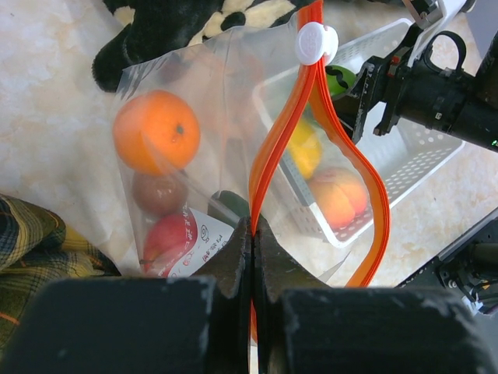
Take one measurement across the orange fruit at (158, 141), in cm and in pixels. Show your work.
Real size ≈ 7.2 cm
Endpoints: (141, 95), (170, 171)
Apparent size = √((170 − 141)² + (171 − 95)²) = 81 px
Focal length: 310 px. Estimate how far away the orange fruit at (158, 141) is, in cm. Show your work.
Depth = focal length × real size / apparent size = 310 × 7.2 / 81 = 27.6 cm
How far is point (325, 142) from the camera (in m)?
0.39
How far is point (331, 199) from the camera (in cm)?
36.4
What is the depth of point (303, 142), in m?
0.37
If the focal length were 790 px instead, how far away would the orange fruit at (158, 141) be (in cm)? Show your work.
Depth = focal length × real size / apparent size = 790 × 7.2 / 81 = 70.2 cm
